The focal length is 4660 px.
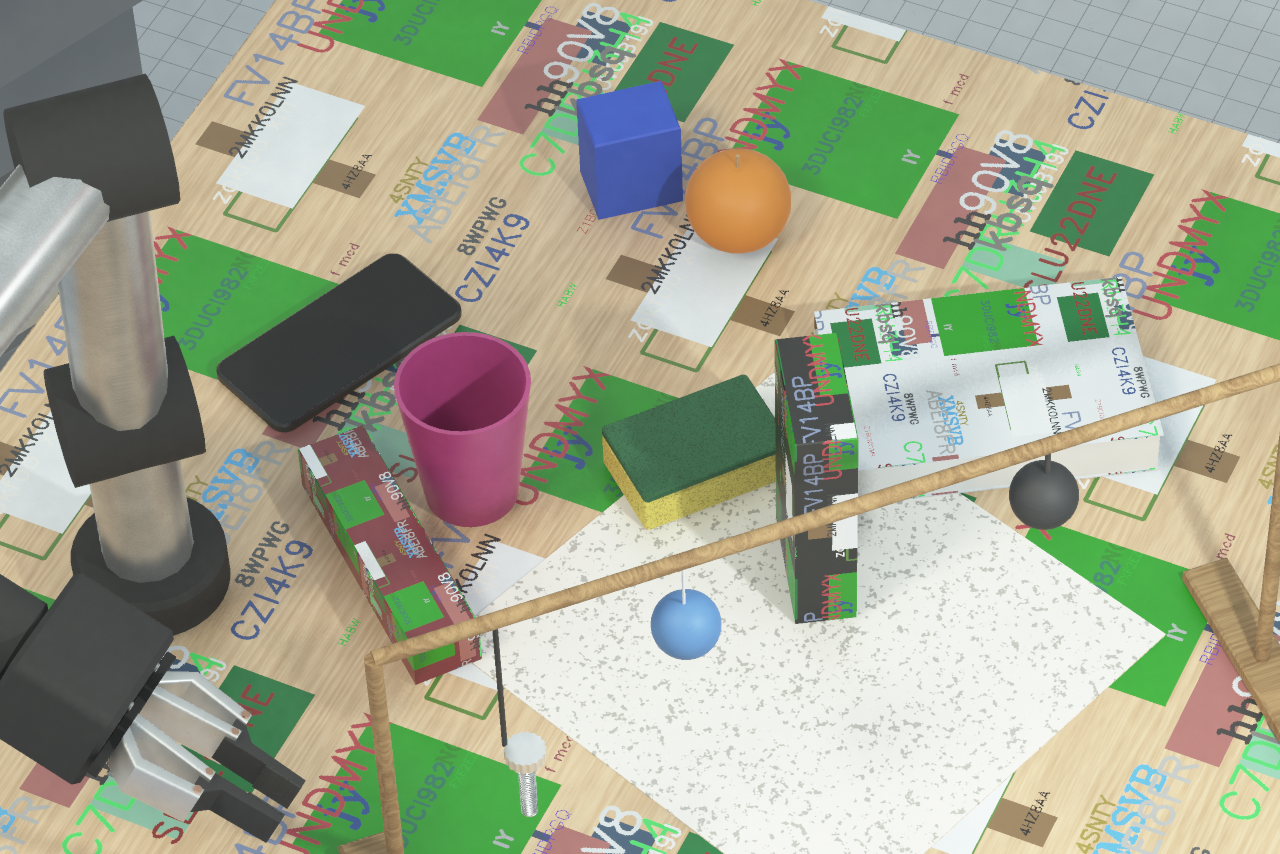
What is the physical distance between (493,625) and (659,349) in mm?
536

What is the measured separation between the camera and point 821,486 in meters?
2.78

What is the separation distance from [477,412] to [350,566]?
0.424 feet

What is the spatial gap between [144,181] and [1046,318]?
70.2cm

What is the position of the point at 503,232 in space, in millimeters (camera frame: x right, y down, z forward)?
(-91, -130, 3108)

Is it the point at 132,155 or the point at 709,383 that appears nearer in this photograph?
the point at 132,155

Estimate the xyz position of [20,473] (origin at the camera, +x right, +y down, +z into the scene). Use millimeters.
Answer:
(-396, 30, 2981)

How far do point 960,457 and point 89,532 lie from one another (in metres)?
0.55

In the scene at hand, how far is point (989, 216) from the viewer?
3104 mm

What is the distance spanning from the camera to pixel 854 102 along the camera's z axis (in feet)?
10.43

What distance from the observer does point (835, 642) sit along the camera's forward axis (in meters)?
2.87

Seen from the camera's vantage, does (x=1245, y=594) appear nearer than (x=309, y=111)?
Yes

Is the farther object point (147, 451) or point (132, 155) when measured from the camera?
point (147, 451)

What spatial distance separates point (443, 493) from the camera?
2.92 meters

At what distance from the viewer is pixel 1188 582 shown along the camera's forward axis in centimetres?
288.4

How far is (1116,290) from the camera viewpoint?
9.874 ft

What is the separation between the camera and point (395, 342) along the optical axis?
9.956 feet

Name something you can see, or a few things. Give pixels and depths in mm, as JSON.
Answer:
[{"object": "box", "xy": [816, 474], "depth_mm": 2774}, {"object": "phone", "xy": [338, 342], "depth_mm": 3036}]
